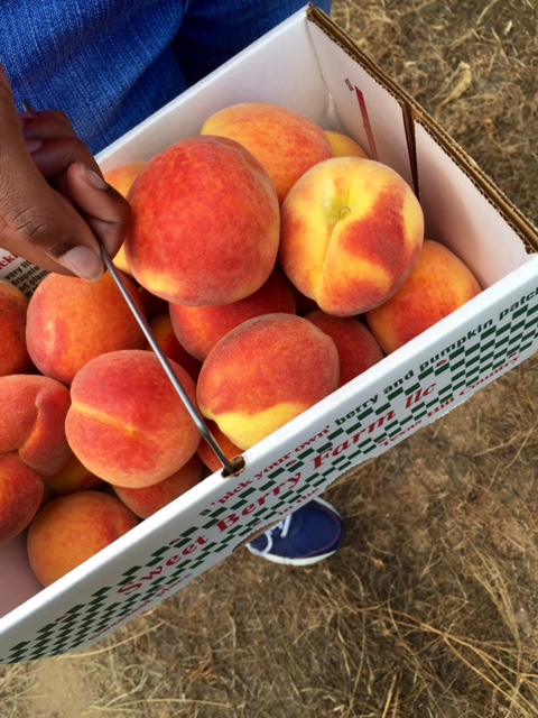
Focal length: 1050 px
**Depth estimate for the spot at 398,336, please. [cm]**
53.5 cm.

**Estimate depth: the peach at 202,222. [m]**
0.475 m.

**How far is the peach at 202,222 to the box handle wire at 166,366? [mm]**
68 mm.

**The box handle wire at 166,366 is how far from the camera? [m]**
0.458 m.

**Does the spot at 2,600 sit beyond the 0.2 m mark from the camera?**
Yes.

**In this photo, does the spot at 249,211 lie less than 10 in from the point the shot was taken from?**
No.

